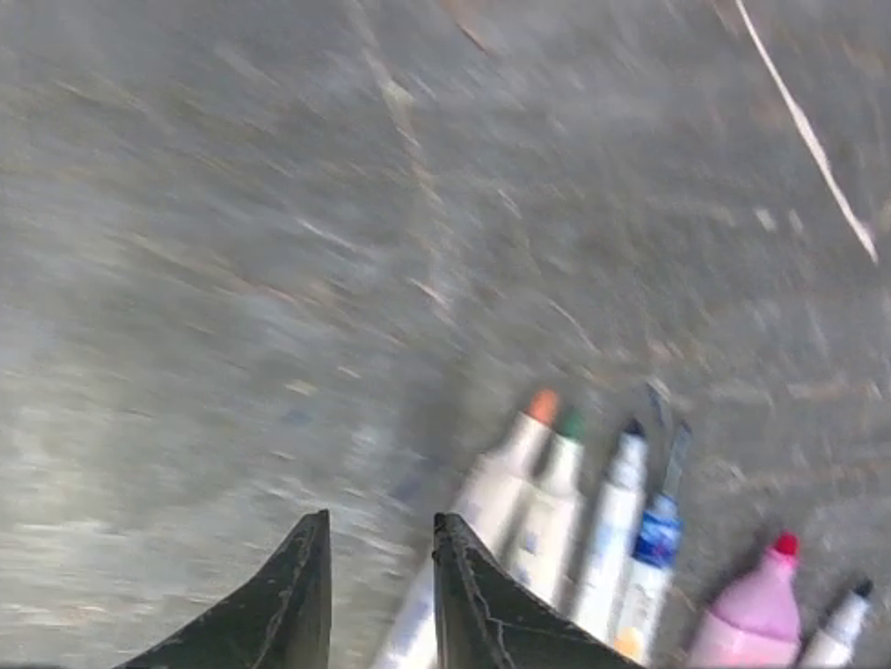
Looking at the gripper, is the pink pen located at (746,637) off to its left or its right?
right
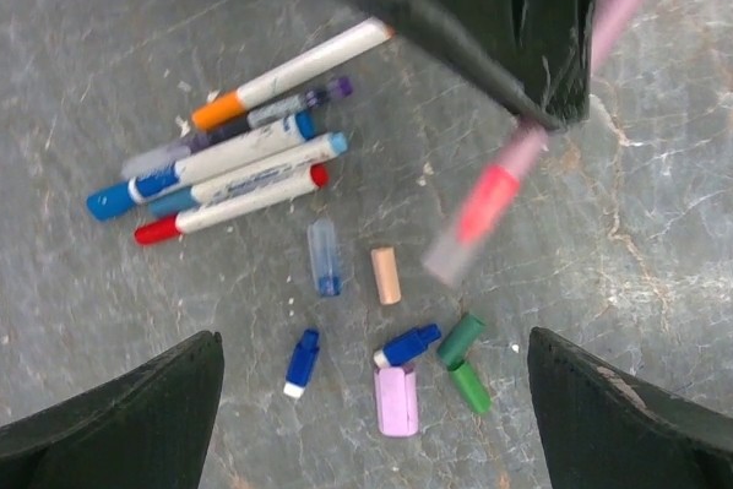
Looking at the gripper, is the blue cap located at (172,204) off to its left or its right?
left
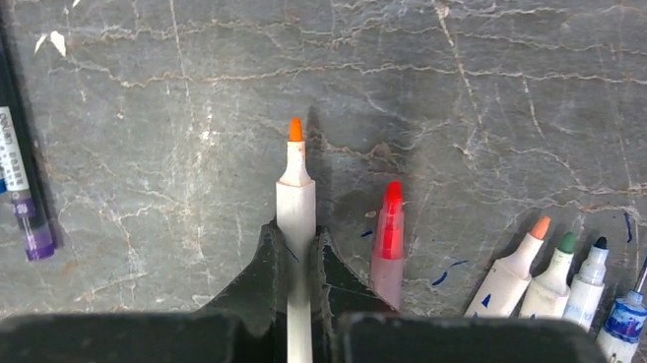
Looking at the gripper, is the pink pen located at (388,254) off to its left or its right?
right
